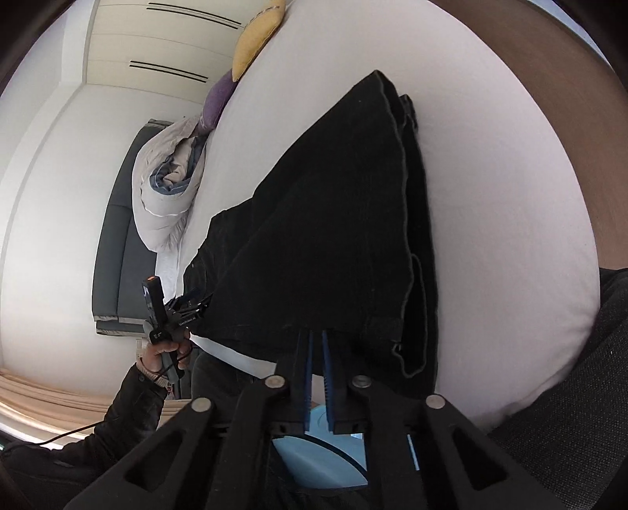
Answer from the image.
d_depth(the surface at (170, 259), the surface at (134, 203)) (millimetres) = 266
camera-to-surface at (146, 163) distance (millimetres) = 917
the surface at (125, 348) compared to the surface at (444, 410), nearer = surface at (444, 410)
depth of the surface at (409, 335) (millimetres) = 125
